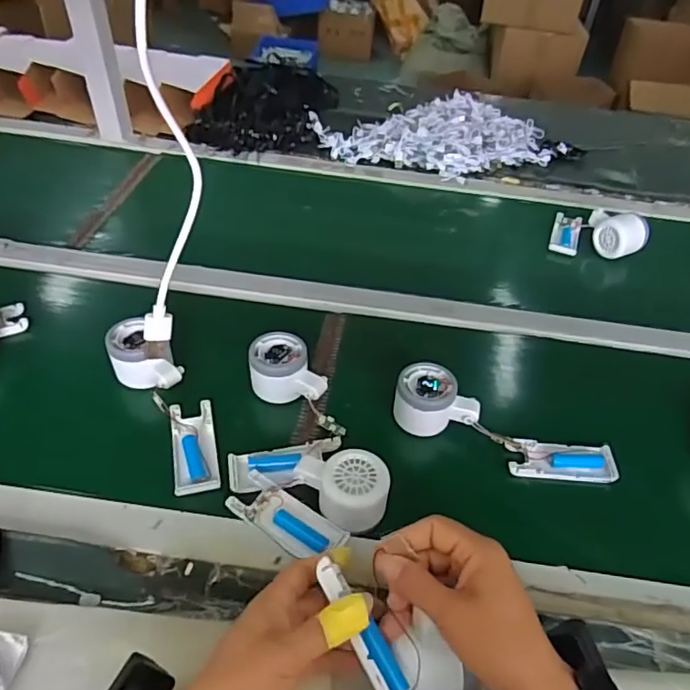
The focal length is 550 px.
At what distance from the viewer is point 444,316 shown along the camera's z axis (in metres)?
0.706

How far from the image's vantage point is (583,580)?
44.2 centimetres

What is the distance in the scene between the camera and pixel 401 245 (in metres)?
0.882

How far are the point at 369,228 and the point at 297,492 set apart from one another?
1.729 feet

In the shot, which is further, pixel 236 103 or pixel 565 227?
pixel 236 103

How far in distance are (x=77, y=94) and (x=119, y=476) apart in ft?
2.347

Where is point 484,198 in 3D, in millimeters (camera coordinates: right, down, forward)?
(230, -240, 916)

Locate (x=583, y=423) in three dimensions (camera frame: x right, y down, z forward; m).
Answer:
(0.282, 0.092, 0.639)

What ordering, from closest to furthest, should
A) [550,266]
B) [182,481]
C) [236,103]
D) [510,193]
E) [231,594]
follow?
[231,594] → [182,481] → [550,266] → [510,193] → [236,103]

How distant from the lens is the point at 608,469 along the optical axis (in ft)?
1.708

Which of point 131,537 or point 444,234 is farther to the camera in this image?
point 444,234

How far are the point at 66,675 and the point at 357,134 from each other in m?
0.895

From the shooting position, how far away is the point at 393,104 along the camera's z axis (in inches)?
45.51

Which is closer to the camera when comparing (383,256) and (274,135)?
(383,256)

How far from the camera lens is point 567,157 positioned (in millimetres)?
1037

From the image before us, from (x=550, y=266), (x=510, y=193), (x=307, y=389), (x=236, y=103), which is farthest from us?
(x=236, y=103)

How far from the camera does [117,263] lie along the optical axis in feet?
2.518

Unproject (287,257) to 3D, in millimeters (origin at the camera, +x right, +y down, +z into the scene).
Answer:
(-95, -143, 929)

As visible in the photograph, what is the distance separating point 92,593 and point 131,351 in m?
0.231

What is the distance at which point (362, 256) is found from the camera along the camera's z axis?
35.50 inches

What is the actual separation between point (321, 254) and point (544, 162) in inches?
17.97

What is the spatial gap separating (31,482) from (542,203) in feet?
2.765

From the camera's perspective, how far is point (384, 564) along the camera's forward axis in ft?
1.148
